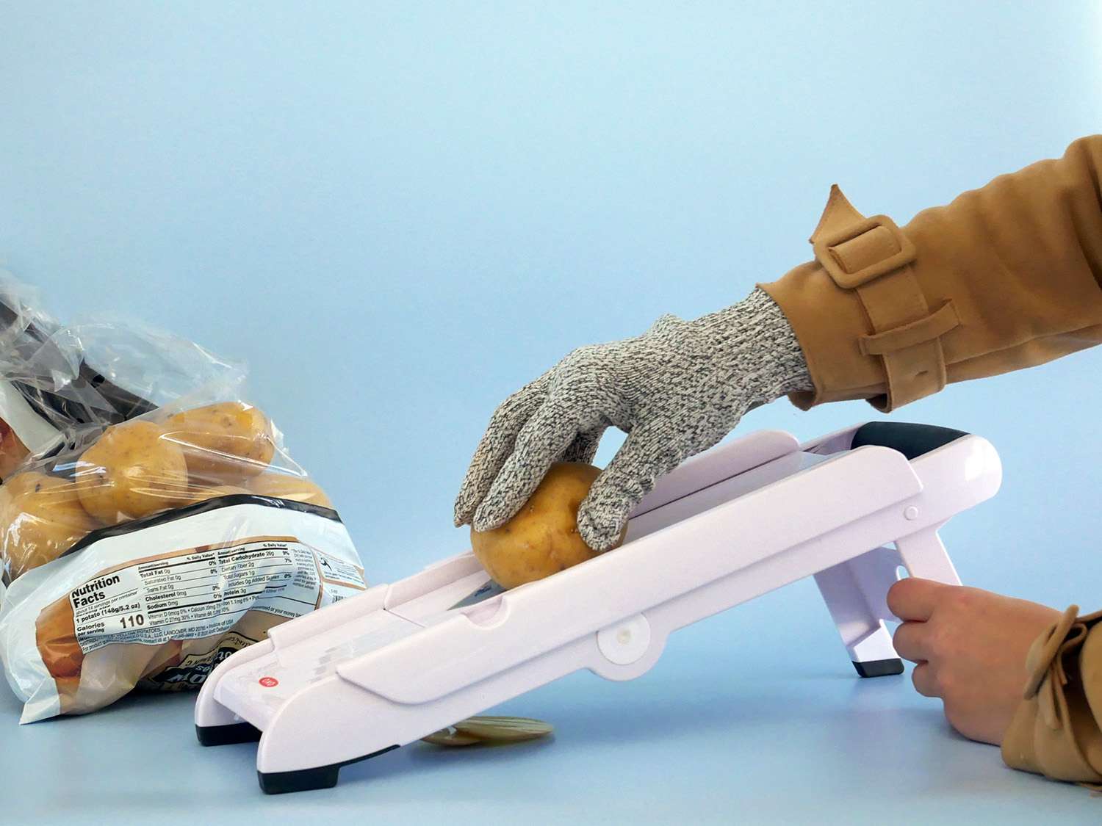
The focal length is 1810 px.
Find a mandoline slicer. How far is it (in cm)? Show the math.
Position in the image: (608, 599)
Opposite edges: (200, 731), (1000, 467)
Apparent size = √((1000 − 200)² + (731 − 467)²) = 842 px
True size ≈ 37.7 cm
Depth = focal length × true size ÷ apparent size = 1810 × 37.7 ÷ 842 = 81.0 cm
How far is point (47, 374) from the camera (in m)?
1.068
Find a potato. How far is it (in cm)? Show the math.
Position in the image: (540, 530)
Opposite edges: (494, 581), (599, 468)
Apparent size = √((599 − 494)² + (581 − 468)²) = 154 px
True size ≈ 7.2 cm
Depth = focal length × true size ÷ apparent size = 1810 × 7.2 ÷ 154 = 84.6 cm
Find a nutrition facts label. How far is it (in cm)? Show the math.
Position in the image: (209, 590)
Opposite edges: (74, 614), (356, 566)
Apparent size = √((356 − 74)² + (614 − 566)²) = 286 px
True size ≈ 15.4 cm
Depth = focal length × true size ÷ apparent size = 1810 × 15.4 ÷ 286 = 97.5 cm
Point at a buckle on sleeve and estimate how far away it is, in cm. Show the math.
Position in the image: (863, 251)
Opposite edges: (818, 260), (910, 241)
Apparent size = √((910 − 818)² + (260 − 241)²) = 94 px
True size ≈ 4.3 cm
Depth = focal length × true size ÷ apparent size = 1810 × 4.3 ÷ 94 = 82.8 cm
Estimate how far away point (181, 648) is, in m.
0.996
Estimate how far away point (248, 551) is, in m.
0.984
